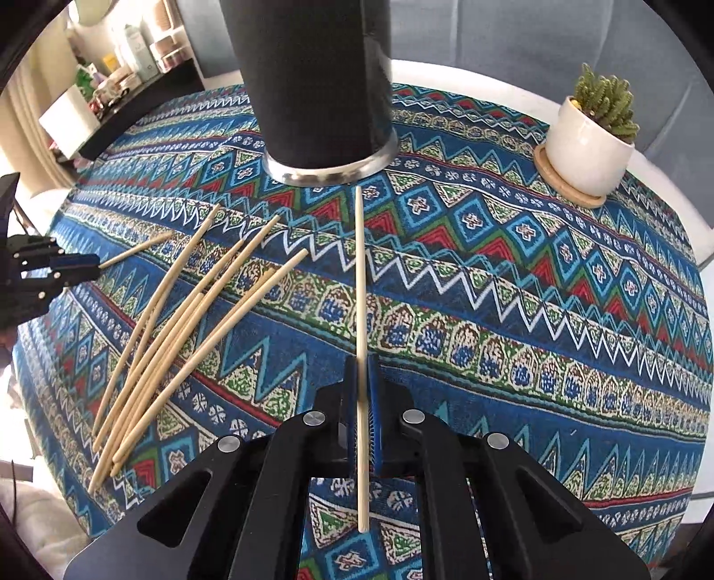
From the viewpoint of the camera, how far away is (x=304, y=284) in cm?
15.1

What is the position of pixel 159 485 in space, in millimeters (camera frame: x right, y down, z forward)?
(-118, 113, 102)

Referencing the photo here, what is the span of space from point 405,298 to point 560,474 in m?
0.14

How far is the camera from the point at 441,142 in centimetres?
20.1

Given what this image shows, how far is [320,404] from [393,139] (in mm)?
199

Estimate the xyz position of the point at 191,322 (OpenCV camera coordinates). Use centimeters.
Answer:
(-9.7, 1.5, 14.2)

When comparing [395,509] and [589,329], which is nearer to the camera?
[395,509]

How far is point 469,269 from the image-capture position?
0.15 meters

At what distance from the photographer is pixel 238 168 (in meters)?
0.21

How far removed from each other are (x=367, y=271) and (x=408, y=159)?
0.352ft

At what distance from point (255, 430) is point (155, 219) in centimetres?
20.6

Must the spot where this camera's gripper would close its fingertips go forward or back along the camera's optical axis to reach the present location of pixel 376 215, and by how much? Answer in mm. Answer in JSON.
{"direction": "forward", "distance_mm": 40}

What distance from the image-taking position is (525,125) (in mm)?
213

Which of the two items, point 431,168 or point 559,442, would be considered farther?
point 431,168

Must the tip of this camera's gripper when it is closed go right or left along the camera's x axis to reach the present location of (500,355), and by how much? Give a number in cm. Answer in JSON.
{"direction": "right", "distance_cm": 7.3}

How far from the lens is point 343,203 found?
17.7 centimetres

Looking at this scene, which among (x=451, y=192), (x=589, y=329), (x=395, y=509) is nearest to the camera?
(x=395, y=509)

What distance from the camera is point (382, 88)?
0.460ft

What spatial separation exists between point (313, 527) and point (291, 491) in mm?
79

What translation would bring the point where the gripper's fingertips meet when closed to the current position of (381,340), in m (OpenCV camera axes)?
(0.012, -0.015, 0.005)

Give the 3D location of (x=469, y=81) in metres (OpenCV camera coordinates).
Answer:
(0.169, -0.320, 0.289)

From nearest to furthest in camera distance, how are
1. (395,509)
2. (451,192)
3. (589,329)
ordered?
(395,509) → (589,329) → (451,192)

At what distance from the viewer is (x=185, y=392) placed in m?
0.13

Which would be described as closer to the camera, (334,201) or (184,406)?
(184,406)

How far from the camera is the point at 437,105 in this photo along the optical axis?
0.23 metres

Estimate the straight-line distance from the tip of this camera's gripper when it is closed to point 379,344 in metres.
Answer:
0.02

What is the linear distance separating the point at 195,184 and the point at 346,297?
182 mm
